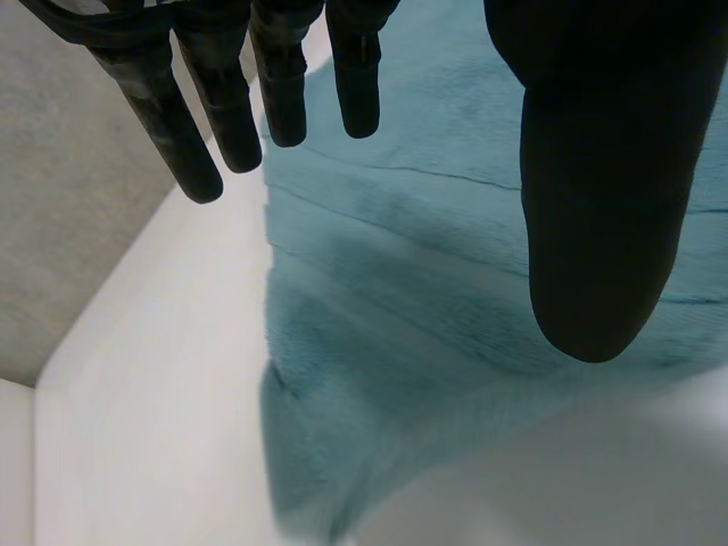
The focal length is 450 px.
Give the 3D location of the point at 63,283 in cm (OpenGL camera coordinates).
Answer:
(-41.1, -1.0, -60.2)

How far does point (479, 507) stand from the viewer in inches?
6.27

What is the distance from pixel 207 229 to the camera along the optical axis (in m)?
0.479

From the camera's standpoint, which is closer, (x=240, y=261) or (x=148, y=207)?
(x=240, y=261)

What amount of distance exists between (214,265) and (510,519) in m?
0.342

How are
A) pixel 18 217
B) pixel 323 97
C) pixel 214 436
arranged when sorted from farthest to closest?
pixel 18 217
pixel 323 97
pixel 214 436

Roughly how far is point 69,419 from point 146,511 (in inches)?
9.06

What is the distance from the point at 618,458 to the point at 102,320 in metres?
0.573

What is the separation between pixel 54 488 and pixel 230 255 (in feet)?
0.871

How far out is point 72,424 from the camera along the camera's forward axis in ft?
1.476

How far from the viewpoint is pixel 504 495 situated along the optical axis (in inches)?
6.15

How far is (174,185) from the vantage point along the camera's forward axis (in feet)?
2.127

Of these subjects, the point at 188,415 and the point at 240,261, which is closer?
the point at 188,415

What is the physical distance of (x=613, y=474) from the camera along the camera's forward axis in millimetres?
139

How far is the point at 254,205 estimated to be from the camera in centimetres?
43.2

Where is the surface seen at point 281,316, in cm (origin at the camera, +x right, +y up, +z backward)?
(-5.6, -2.7, -29.9)

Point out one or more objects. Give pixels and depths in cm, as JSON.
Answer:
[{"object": "towel", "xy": [432, 296], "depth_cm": 22.1}]

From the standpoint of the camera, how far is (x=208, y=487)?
26.4 centimetres
